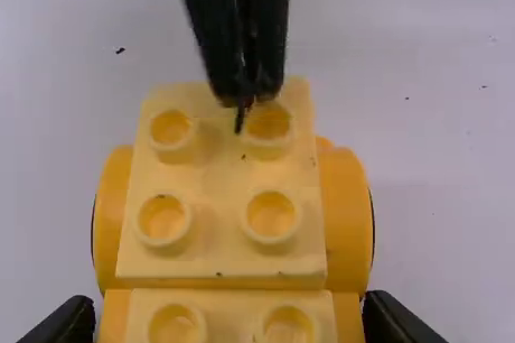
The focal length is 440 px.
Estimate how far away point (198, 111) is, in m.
0.078
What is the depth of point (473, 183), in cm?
12.7
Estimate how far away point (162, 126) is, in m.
0.078
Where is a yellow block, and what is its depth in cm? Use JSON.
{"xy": [223, 206], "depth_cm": 7.0}
